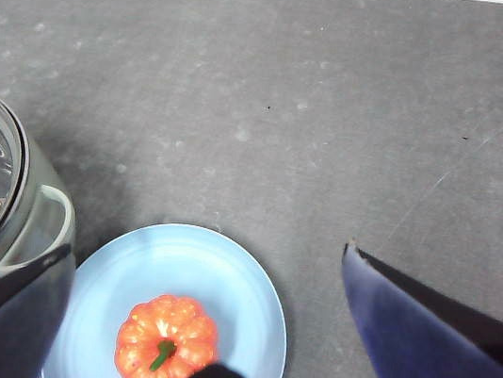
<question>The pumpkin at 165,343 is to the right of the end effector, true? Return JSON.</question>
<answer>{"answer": false}</answer>
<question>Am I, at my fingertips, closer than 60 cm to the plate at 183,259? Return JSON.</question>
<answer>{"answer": true}</answer>
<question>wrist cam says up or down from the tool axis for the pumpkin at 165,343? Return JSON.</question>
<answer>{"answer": "down"}</answer>
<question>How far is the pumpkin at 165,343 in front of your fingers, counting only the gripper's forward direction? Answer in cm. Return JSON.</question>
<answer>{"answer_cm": 12.9}</answer>
